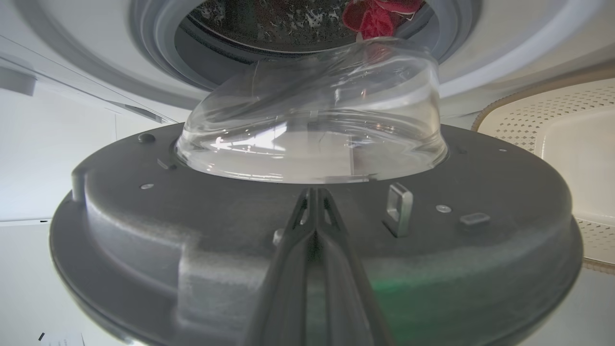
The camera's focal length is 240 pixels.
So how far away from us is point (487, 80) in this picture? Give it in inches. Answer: The camera is 11.1in from point (487, 80).
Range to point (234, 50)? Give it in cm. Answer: I'd estimate 31.5cm.
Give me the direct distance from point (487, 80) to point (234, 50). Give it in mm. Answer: Looks like 323mm.
